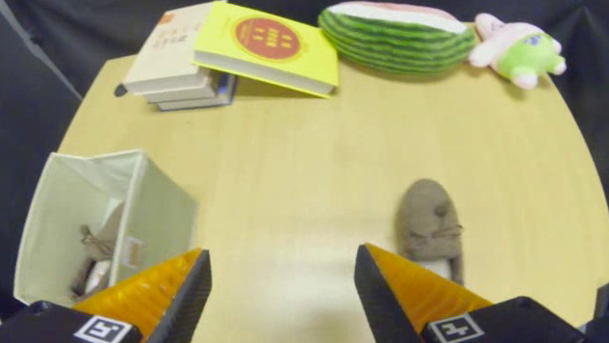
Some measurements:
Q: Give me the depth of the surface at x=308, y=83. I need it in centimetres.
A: 54.5 centimetres
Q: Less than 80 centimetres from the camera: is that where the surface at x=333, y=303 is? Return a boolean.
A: true
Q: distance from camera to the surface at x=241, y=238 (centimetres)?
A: 45.4 centimetres
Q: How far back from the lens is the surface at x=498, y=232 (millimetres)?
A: 387 millimetres
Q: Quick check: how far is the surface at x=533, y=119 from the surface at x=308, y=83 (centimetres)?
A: 44.6 centimetres
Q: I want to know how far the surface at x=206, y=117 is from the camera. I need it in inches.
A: 23.8 inches
